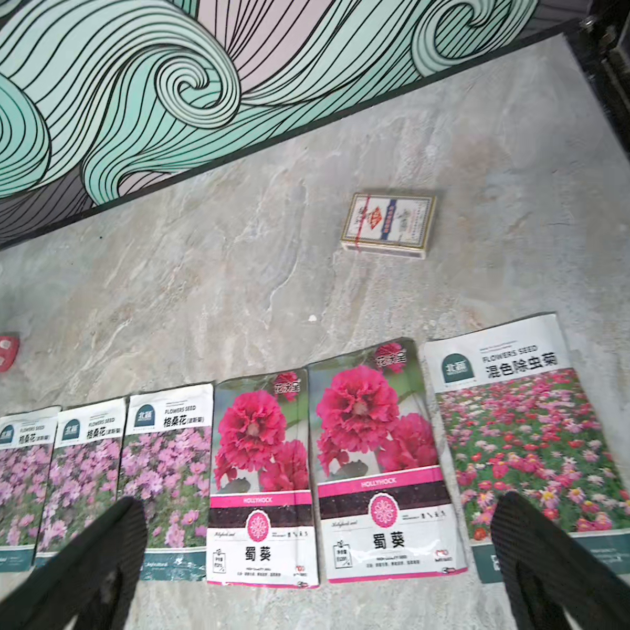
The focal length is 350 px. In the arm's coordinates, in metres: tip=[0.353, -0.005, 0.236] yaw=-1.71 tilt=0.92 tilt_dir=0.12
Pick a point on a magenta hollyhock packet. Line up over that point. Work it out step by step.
Magenta hollyhock packet: pixel (390, 517)
Spot straight below the gripper: (398, 490)
Gap right in the image ≈ -0.008 m
Gap up in the image ≈ -0.019 m
Image right, in the arm's axes = (cos(yaw), sin(yaw)) = (cos(-1.71), sin(-1.71)) = (-0.139, -0.990)
Image up, in the arm's axes = (-sin(yaw), cos(yaw)) = (0.990, -0.139)
Move = gap right × image right + gap up × image up = -0.008 × (-0.139, -0.990) + (-0.019) × (0.990, -0.139) = (-0.018, 0.011) m
New position = tip + move = (0.353, -0.005) + (-0.018, 0.011) = (0.335, 0.006) m
Distance to move = √((-0.018)² + 0.011²) = 0.021 m
Lined up before the move (within 0.02 m)? 0.021 ≥ 0.02, so no
